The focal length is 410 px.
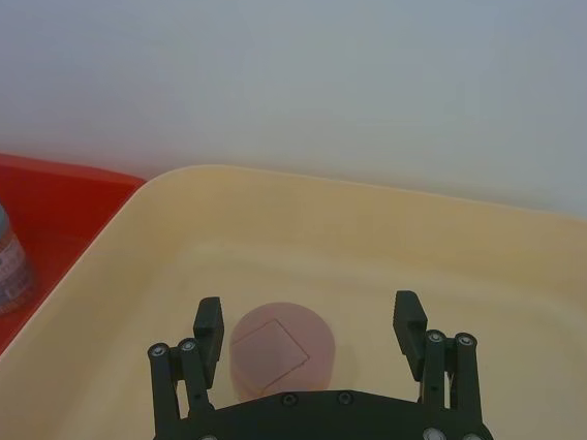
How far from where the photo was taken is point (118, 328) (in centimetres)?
26.3

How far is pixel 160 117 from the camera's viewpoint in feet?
1.046

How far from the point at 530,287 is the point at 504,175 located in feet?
0.297

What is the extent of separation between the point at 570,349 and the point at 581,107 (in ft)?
0.541

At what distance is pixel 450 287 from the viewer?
1.038 feet

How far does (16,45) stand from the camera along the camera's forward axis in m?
0.309

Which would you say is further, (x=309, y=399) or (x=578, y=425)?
(x=578, y=425)

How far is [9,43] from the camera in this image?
1.012 feet

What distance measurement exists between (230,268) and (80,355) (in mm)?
129

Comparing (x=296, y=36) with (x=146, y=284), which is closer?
(x=296, y=36)

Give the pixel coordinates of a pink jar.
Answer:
(281, 348)

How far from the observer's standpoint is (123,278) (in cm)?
26.4

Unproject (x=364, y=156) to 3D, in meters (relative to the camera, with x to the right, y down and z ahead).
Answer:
(0.052, -0.046, 0.298)

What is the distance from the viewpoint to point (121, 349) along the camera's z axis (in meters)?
0.263

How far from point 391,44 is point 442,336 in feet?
0.566

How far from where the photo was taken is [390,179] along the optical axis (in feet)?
1.008

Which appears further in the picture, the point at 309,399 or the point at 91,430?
the point at 91,430

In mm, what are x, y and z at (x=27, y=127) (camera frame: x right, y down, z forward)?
(-237, -83, 360)
